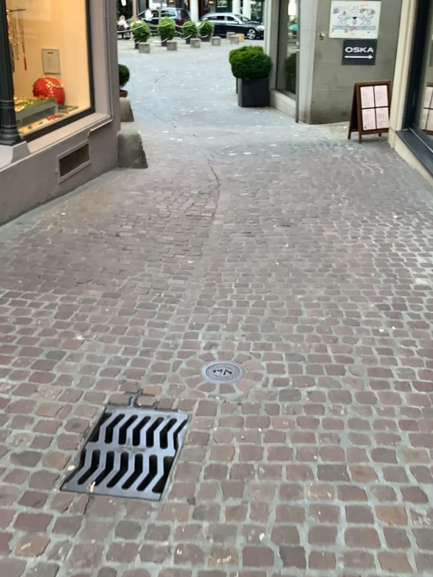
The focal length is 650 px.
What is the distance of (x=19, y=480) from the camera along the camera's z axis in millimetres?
2366

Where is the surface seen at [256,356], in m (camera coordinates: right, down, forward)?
(0.20, 0.34, 3.25)

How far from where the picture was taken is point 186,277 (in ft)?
14.0

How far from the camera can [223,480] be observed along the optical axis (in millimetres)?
2367

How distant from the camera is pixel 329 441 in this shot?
2561 millimetres

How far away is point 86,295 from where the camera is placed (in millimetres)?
3930

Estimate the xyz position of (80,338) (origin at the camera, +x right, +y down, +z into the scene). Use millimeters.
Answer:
(-700, 254, 3401)

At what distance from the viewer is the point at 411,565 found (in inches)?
77.0

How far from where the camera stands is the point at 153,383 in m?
3.02

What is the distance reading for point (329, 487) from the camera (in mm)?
2305

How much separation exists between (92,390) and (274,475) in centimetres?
98

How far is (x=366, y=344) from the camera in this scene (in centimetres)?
336

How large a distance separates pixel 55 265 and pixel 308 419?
2.35 meters

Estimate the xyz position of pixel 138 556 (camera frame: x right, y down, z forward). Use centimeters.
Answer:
(-24, 81, 203)

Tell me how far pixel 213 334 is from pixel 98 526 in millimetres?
1462

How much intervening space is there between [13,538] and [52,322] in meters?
1.59
